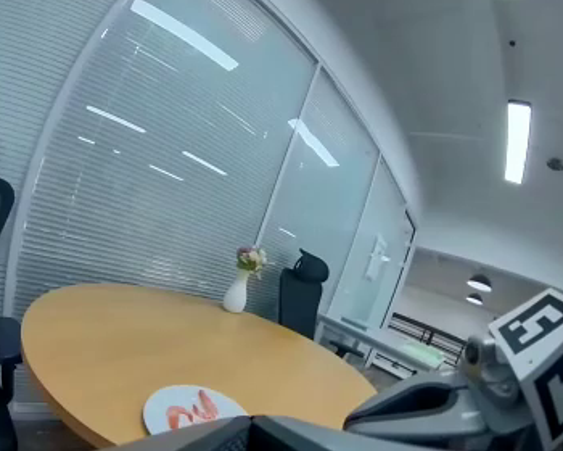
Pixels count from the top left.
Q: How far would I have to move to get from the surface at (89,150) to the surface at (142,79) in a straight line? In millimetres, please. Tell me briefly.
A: Best guess: 358 millimeters.
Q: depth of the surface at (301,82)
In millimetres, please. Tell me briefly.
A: 1501 millimeters, roughly.
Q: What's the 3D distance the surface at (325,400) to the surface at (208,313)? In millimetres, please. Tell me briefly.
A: That's roughly 557 millimeters.
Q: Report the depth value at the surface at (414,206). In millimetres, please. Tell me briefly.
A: Estimated at 3310 millimeters.
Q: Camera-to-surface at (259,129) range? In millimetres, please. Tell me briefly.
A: 1303 millimeters, roughly.
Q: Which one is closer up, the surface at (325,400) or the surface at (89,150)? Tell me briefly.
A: The nearer one is the surface at (325,400).
